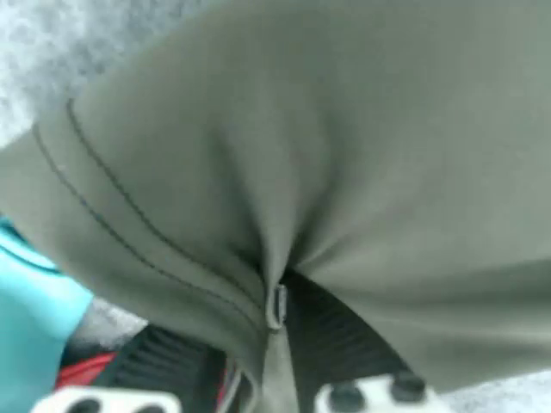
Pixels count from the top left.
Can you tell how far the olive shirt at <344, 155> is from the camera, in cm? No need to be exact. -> About 10 cm.
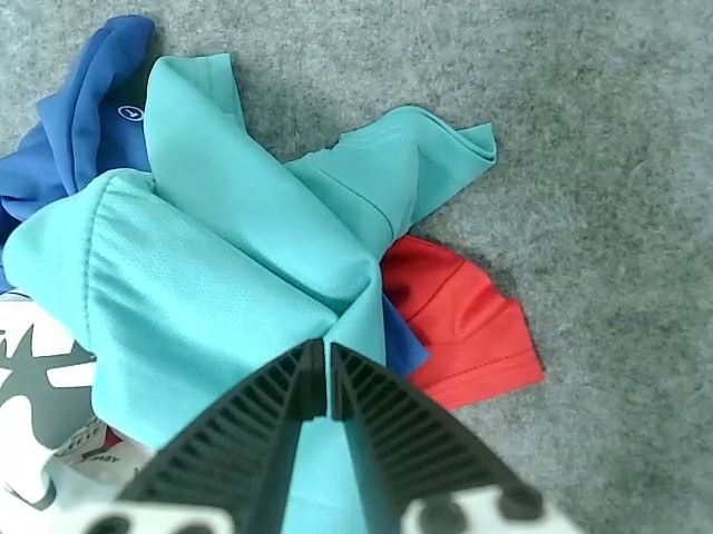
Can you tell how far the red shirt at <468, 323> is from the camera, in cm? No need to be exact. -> About 24 cm.
